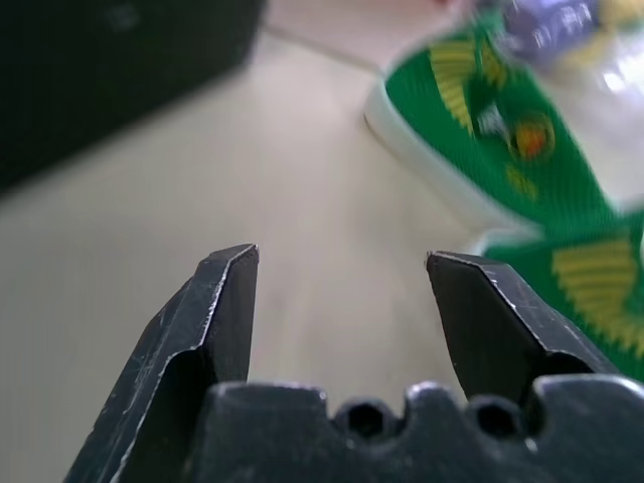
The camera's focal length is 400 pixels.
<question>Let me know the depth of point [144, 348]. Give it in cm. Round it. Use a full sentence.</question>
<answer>The camera is separated from point [144, 348] by 6 cm.</answer>
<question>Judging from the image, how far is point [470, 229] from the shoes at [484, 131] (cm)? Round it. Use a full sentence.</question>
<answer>From point [470, 229] to the shoes at [484, 131] it is 6 cm.</answer>
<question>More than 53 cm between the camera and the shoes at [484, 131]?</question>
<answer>Nope</answer>
